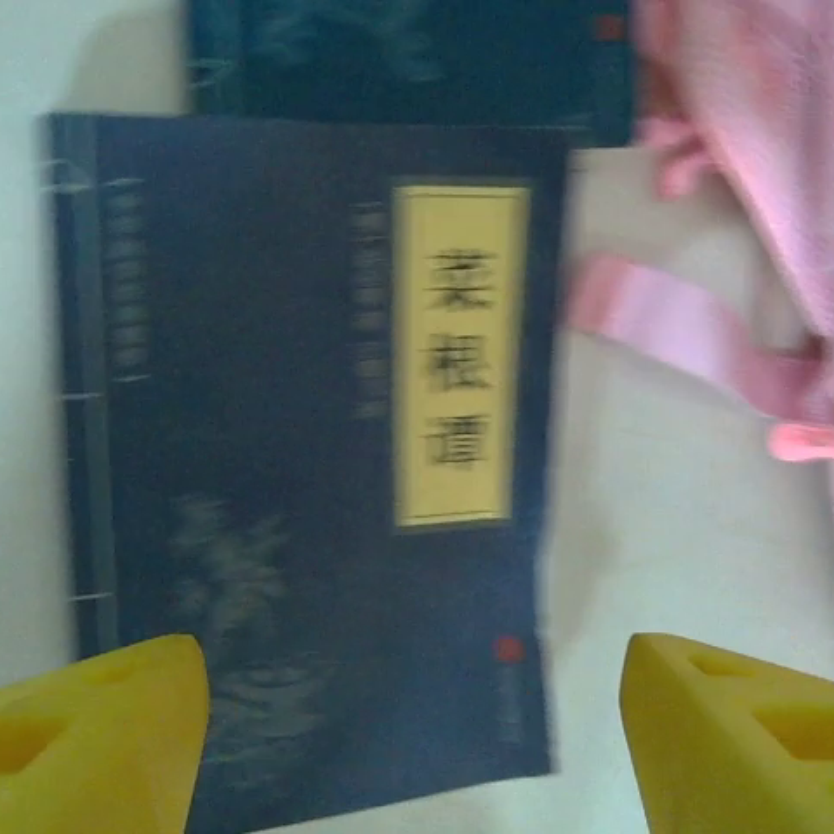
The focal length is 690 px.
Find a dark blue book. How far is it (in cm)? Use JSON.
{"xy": [299, 454], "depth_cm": 18.0}
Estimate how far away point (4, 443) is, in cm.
16.6
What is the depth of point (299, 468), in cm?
18.0
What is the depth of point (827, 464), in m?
0.270
